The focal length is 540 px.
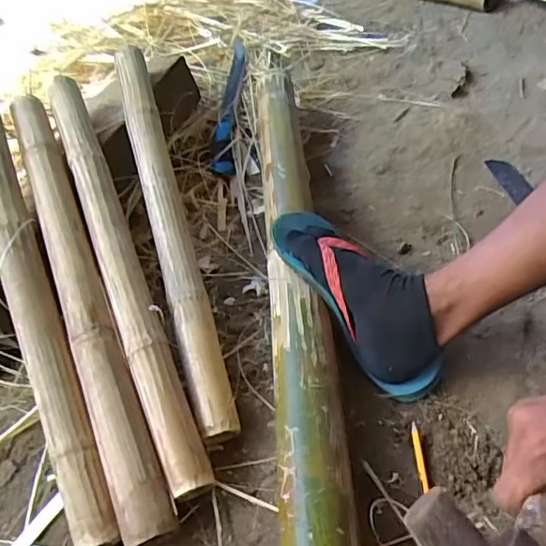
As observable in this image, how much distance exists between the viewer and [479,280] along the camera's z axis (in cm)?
54.9

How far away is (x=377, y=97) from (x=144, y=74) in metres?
0.477

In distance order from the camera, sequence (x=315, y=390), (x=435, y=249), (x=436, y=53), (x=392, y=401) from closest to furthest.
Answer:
(x=315, y=390)
(x=392, y=401)
(x=435, y=249)
(x=436, y=53)

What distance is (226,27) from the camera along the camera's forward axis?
1.247 m

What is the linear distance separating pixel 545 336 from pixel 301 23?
3.213 ft

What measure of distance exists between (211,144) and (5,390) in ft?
1.758

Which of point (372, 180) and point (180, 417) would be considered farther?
point (372, 180)

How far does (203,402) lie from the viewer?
0.592 metres

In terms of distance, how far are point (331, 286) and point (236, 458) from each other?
0.217 m

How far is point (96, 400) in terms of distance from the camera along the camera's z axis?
1.900 ft

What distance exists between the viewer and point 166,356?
0.615 m

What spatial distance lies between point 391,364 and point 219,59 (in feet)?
2.748

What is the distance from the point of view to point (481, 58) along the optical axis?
1186 millimetres

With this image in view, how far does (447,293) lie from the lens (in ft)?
1.851

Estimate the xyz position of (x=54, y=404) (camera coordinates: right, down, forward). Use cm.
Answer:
(-23.4, 14.2, 58.3)

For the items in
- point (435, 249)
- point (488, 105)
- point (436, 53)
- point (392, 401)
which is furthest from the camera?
point (436, 53)

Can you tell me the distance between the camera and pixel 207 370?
2.017 ft

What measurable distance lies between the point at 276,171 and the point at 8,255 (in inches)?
15.11

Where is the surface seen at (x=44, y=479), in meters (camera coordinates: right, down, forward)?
(-0.262, 0.237, 0.621)

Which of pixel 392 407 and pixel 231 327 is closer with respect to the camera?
pixel 392 407

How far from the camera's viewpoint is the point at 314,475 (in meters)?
0.491

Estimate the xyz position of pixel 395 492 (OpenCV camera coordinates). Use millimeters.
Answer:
(122, 220, 541)

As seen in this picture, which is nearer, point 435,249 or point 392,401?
point 392,401
